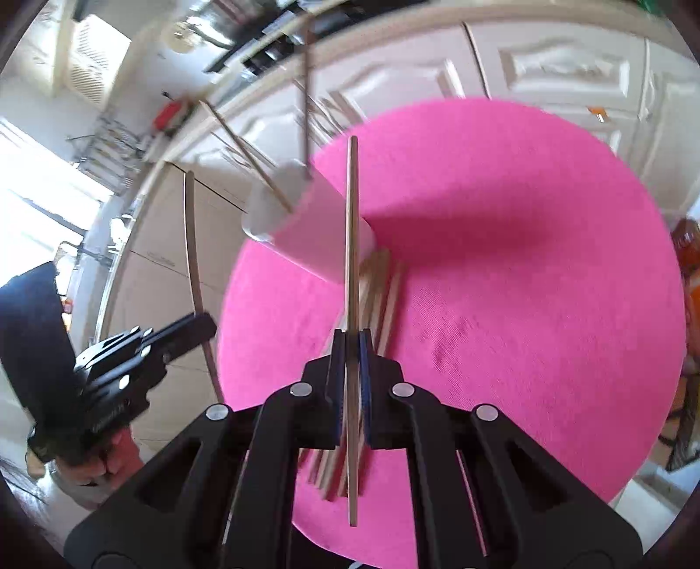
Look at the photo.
The scene depth at point x=474, y=54 is 34 centimetres.
The scene depth at the chopstick near x=352, y=228 is 14 centimetres.
The scene depth at point x=412, y=152 is 30 centimetres.
The scene depth at point x=138, y=349 is 14 centimetres.
The scene depth at point x=438, y=50 is 36 centimetres.
